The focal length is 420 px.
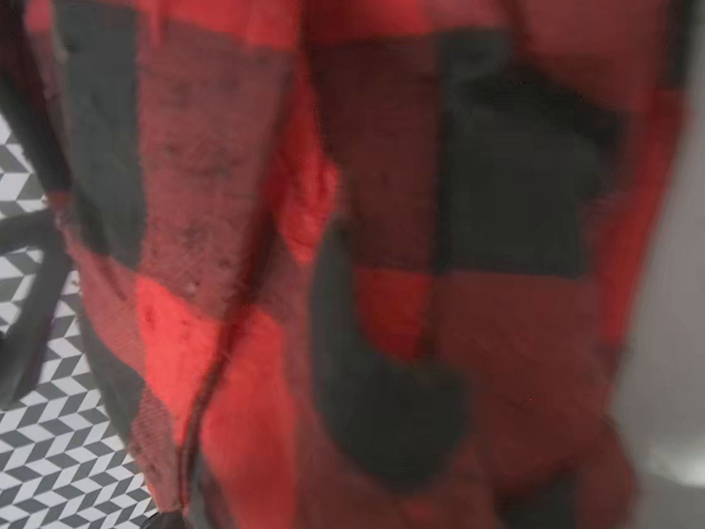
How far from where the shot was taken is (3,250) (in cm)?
15.0

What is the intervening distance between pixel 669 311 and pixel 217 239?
77 millimetres

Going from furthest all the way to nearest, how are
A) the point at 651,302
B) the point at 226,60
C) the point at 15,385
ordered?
the point at 15,385, the point at 651,302, the point at 226,60

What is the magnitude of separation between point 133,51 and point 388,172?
4.1 cm

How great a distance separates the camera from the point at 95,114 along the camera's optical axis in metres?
0.07

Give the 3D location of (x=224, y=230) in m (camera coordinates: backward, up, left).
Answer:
(-0.066, 0.005, 0.021)

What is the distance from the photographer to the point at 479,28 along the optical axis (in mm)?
58

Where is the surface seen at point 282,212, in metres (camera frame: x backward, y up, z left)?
(-0.066, 0.008, 0.011)

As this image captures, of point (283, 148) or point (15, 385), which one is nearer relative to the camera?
point (283, 148)

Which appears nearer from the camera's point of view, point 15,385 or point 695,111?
point 695,111

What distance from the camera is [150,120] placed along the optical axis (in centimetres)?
6.1

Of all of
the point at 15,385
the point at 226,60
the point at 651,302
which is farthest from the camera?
the point at 15,385

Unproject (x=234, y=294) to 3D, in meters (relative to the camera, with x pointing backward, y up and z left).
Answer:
(-0.071, -0.005, 0.021)

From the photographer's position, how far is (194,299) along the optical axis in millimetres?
74

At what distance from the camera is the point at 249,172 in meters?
0.06

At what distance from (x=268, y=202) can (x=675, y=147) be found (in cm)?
6.1

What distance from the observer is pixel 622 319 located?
0.264ft

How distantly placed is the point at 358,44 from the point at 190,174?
1.20 inches

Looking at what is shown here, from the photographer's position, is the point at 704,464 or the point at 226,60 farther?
the point at 704,464

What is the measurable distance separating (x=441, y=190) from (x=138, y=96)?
0.05 meters

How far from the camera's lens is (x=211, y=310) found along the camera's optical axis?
0.07m

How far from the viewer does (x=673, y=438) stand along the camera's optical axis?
82 mm

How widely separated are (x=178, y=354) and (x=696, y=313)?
0.297ft
